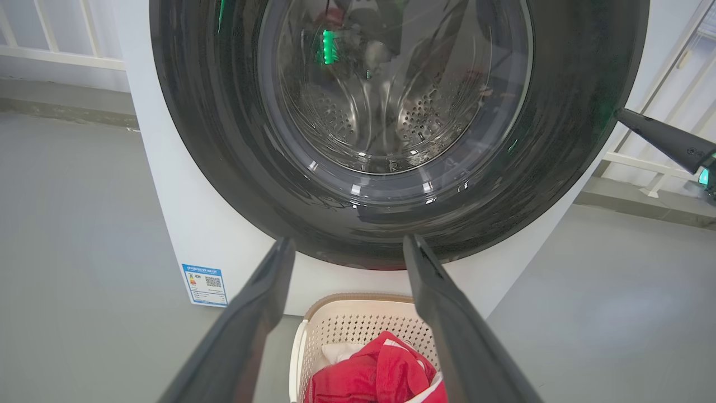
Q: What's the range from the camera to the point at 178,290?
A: It's 54.5 centimetres away.
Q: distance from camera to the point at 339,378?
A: About 38.9 centimetres.
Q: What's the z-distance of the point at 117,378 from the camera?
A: Close to 40.3 centimetres.
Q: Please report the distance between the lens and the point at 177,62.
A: Roughly 24.9 centimetres from the viewpoint.
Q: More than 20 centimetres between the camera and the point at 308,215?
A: yes
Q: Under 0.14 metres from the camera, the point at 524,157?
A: no
